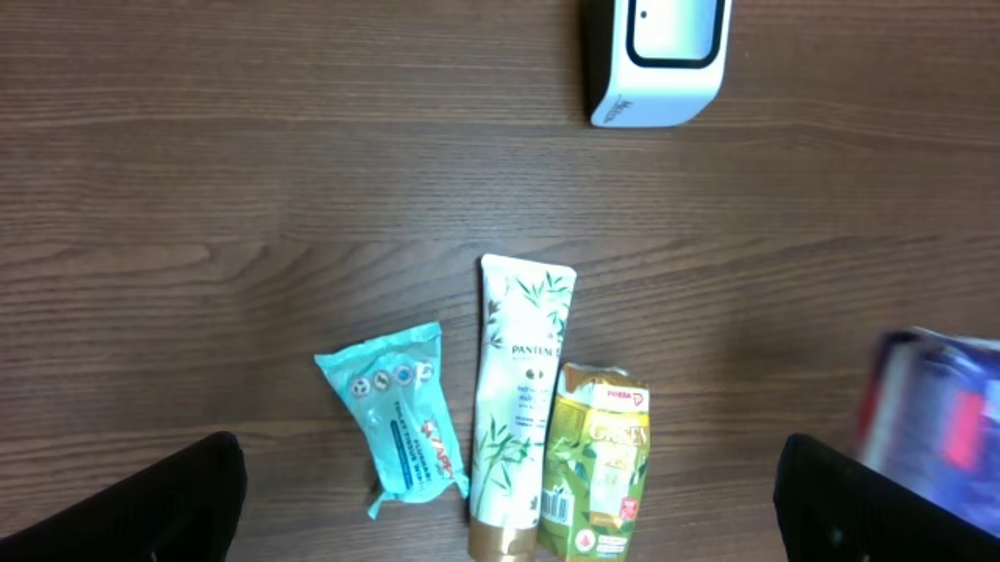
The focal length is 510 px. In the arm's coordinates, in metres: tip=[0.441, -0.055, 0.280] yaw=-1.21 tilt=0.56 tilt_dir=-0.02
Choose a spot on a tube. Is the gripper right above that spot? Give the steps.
Tube: at (525, 286)
Going straight down, the gripper lands at: (414, 352)
Error right in the image ≈ 0.081 m
Error up in the image ≈ 0.047 m
Image right, in the arm's axes = (cos(yaw), sin(yaw)) = (cos(-1.21), sin(-1.21)) = (0.353, -0.936)
Image up, in the arm's axes = (-sin(yaw), cos(yaw)) = (0.936, 0.353)
Move = error right × image right + error up × image up = 0.081 × (0.353, -0.936) + 0.047 × (0.936, 0.353) = (0.073, -0.059) m
New position = tip + move = (0.441, -0.055) + (0.073, -0.059) = (0.514, -0.114) m
Distance to move = √(0.073² + (-0.059)²) = 0.094 m
Lined up (within 0.02 m)? 0.094 ≥ 0.02, so no
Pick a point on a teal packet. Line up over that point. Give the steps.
Teal packet: at (383, 373)
Going straight down, the gripper lands at: (414, 352)
Error right in the image ≈ -0.020 m
Error up in the image ≈ -0.014 m
Image right, in the arm's axes = (cos(yaw), sin(yaw)) = (cos(-1.21), sin(-1.21)) = (0.353, -0.936)
Image up, in the arm's axes = (-sin(yaw), cos(yaw)) = (0.936, 0.353)
Move = error right × image right + error up × image up = -0.020 × (0.353, -0.936) + (-0.014) × (0.936, 0.353) = (-0.020, 0.014) m
New position = tip + move = (0.441, -0.055) + (-0.020, 0.014) = (0.421, -0.041) m
Distance to move = √((-0.020)² + 0.014²) = 0.024 m
Lined up to begin with (within 0.02 m)? 0.024 ≥ 0.02, so no
